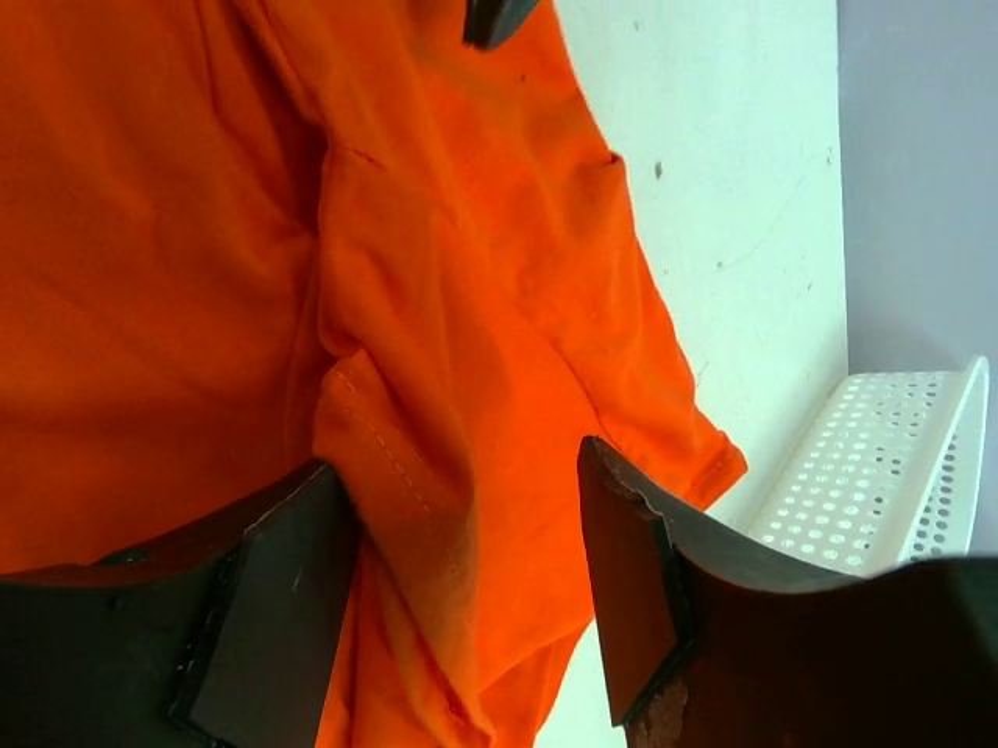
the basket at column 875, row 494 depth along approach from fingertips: 9.2 centimetres
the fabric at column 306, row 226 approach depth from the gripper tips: 3.1 centimetres
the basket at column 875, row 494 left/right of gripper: right
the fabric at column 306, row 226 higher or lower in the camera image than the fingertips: higher
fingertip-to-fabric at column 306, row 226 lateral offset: left by 3.7 centimetres
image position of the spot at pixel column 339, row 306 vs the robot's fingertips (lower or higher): higher
